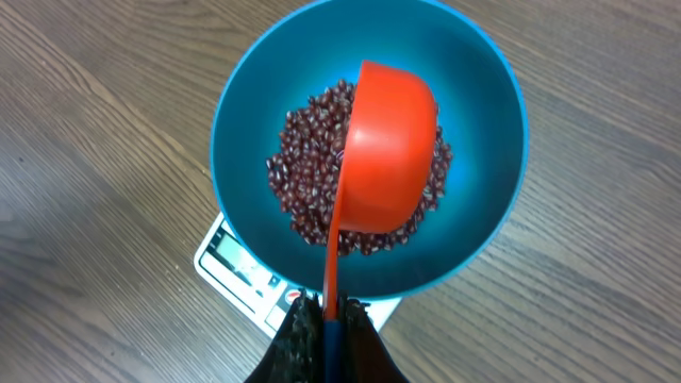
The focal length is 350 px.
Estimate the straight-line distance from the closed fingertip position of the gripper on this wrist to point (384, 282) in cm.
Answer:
9.9

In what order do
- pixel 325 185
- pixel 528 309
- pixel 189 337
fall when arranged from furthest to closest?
pixel 189 337
pixel 528 309
pixel 325 185

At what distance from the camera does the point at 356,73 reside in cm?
24.3

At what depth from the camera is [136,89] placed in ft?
1.105

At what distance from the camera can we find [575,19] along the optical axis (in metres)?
0.265

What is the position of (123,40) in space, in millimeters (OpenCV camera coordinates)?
(-218, -152, 348)

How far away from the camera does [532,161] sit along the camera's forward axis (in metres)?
0.257

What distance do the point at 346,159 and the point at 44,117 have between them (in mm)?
404

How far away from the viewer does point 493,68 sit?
17.6 centimetres

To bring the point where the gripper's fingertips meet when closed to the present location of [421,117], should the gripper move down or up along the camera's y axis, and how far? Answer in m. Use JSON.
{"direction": "up", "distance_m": 0.057}

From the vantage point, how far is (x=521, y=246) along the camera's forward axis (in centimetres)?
25.1

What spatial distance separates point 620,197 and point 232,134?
270 mm

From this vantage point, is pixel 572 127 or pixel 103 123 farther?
pixel 103 123

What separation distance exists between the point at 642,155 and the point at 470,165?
0.138 metres

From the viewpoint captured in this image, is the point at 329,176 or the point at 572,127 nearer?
the point at 329,176

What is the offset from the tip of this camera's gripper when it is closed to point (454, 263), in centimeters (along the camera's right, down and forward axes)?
(5.7, 0.0, 7.1)

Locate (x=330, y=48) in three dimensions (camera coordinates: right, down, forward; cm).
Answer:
(-0.5, -9.2, 22.5)

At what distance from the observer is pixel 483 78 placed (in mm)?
187

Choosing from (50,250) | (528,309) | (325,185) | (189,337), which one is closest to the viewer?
(325,185)

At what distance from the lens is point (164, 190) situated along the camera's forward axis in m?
0.315

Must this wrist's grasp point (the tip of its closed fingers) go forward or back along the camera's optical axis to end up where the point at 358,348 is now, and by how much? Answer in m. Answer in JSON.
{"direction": "back", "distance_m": 0.029}

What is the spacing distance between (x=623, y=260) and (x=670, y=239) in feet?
0.108

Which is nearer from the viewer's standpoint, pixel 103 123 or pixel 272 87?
pixel 272 87

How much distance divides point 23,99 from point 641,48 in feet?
1.868

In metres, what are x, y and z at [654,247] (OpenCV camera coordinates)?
(0.218, 0.039, 0.235)

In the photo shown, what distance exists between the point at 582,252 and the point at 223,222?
0.877ft

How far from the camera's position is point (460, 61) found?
0.198m
